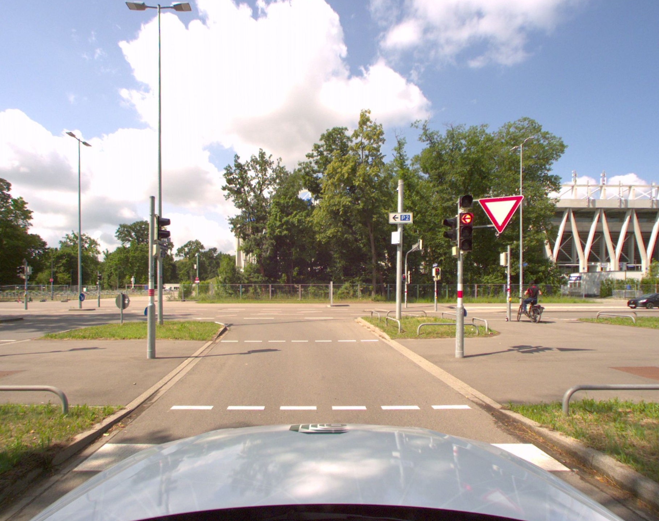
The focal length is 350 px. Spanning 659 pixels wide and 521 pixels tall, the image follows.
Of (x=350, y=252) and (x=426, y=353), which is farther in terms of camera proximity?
(x=350, y=252)

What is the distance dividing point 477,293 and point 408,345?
37.7 metres

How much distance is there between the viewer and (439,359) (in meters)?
7.39

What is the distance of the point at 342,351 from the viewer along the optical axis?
8458 mm

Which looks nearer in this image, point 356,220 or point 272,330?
point 272,330

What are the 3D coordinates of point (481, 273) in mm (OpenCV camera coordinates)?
(20893, 1852, 49466)

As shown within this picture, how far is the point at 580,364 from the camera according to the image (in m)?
6.91

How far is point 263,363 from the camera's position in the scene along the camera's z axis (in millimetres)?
6994

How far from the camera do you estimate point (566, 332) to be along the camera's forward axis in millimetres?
11569

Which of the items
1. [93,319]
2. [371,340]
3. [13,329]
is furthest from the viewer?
[93,319]

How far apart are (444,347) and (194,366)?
5.94m

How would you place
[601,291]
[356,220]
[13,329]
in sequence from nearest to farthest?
[13,329]
[356,220]
[601,291]

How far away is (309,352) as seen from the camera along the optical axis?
8.32m

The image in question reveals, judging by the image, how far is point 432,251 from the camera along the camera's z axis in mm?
51565

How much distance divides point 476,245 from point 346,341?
4007 centimetres

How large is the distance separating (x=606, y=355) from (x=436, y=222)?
160 feet

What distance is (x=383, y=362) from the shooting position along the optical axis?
719 centimetres

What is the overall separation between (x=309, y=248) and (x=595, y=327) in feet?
105

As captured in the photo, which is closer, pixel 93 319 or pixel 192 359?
pixel 192 359

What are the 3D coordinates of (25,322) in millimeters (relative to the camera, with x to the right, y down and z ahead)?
(-13662, 2736, 14889)

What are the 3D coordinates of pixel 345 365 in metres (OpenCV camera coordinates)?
(0.32, 2.10, 6.97)

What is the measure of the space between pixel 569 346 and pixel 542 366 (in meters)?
2.64

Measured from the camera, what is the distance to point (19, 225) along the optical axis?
64962 millimetres
